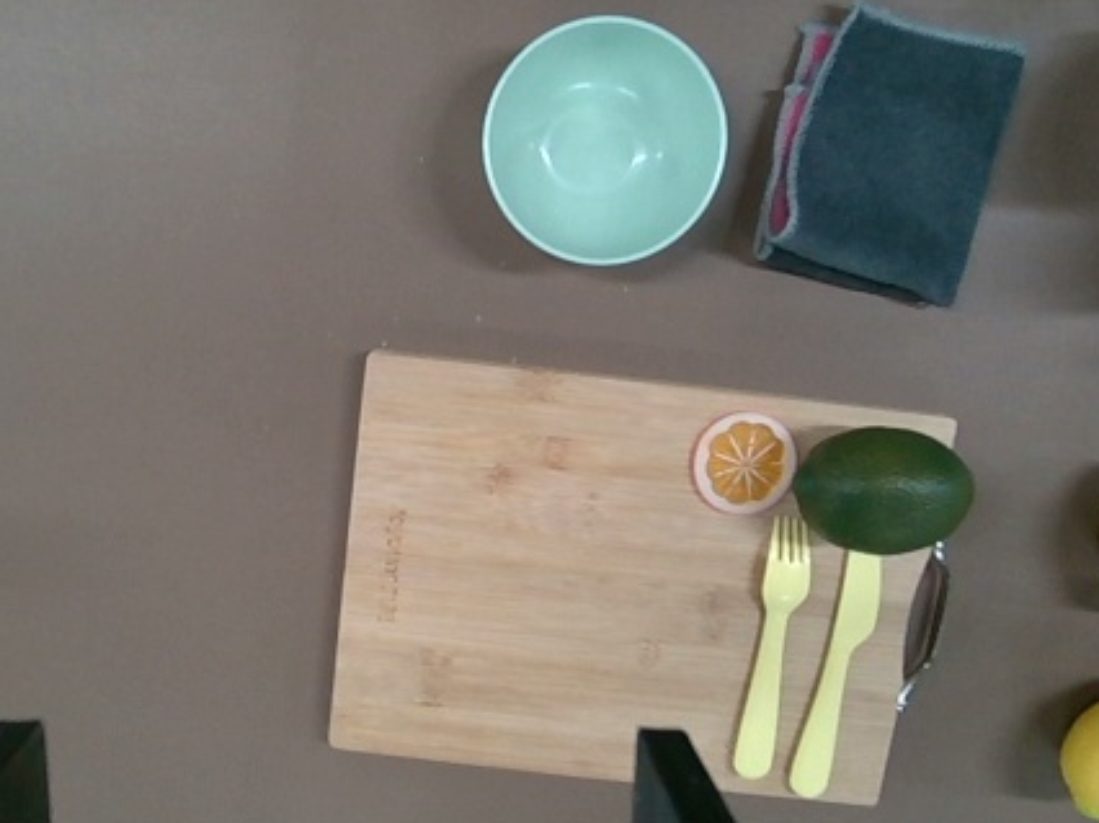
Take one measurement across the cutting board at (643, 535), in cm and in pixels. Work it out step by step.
Actual size ≈ 23.7 cm
Edge pixels: (616, 778), (661, 383)
Apparent size = √((661 - 616)² + (778 - 383)²) = 398 px
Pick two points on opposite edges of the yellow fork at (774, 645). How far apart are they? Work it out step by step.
Actual size ≈ 15.8 cm
Edge pixels: (752, 778), (797, 519)
Apparent size = √((797 - 752)² + (778 - 519)²) = 263 px
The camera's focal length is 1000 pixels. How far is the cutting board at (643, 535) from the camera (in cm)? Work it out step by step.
Distance = focal length · actual size / apparent size = 1000 · 23.7 / 398 = 59.5 cm
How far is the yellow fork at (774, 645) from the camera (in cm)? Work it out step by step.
Distance = focal length · actual size / apparent size = 1000 · 15.8 / 263 = 60.1 cm
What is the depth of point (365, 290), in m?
0.560
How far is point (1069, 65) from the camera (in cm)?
52.9
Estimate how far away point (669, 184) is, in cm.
51.4
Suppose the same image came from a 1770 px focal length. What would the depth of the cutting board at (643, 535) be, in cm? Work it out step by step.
Distance = focal length · actual size / apparent size = 1770 · 23.7 / 398 = 105.4 cm
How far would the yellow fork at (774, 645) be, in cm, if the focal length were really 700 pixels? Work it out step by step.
Distance = focal length · actual size / apparent size = 700 · 15.8 / 263 = 42.1 cm
